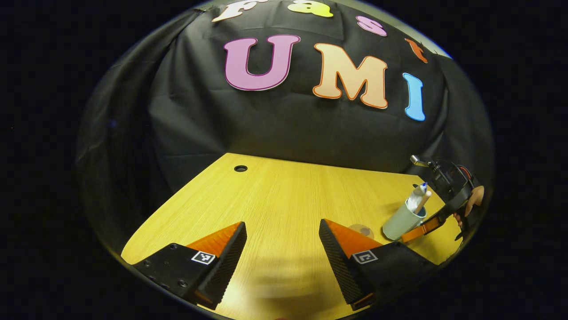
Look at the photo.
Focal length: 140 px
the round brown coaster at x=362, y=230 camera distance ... 316 mm
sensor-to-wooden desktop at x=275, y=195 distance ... 429 mm
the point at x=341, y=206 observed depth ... 409 mm
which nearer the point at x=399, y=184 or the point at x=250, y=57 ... the point at x=250, y=57
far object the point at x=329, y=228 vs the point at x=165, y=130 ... the point at x=165, y=130
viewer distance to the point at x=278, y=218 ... 342 mm
